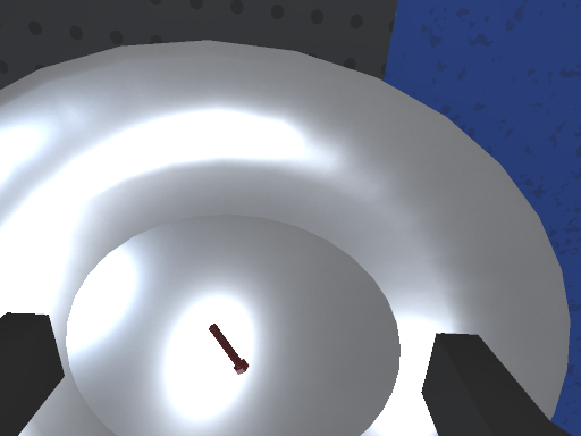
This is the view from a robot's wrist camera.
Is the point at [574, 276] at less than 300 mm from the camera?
yes
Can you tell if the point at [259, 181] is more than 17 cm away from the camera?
no
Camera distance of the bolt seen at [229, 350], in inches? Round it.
5 in
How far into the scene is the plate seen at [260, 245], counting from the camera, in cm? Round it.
11 cm
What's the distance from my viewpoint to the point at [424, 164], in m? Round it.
0.08 m
